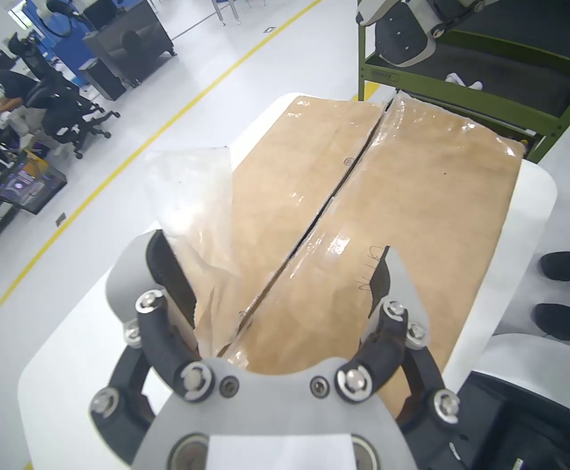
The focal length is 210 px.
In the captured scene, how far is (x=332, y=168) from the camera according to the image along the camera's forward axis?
8.12 inches

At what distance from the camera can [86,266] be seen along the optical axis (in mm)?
1456

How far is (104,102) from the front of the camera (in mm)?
2864

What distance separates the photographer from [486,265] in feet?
0.441

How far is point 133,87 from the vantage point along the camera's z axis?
2.744 metres

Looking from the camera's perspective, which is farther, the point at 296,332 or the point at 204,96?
the point at 204,96

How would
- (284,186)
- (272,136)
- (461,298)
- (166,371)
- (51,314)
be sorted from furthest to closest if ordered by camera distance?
1. (51,314)
2. (272,136)
3. (284,186)
4. (461,298)
5. (166,371)

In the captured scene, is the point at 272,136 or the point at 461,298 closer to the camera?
the point at 461,298

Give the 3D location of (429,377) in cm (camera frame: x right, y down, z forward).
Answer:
(5.4, 5.0, 7.2)

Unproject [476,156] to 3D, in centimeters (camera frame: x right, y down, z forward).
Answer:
(16.7, -6.7, 16.7)

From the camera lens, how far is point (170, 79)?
2.459 metres

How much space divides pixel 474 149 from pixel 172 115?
2.493 m

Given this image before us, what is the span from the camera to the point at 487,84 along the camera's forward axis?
60.1 centimetres

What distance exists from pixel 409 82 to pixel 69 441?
1278mm

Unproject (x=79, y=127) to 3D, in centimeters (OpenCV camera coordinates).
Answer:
(-223.0, -124.7, 223.1)

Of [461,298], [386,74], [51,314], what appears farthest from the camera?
[51,314]

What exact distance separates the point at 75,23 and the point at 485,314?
4.518 metres

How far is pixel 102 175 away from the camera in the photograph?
6.339 ft

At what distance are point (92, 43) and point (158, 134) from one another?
6.077ft

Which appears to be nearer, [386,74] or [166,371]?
[166,371]

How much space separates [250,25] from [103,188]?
8.607 ft

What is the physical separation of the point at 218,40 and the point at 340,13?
4.999 feet

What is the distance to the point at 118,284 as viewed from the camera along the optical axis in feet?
0.282
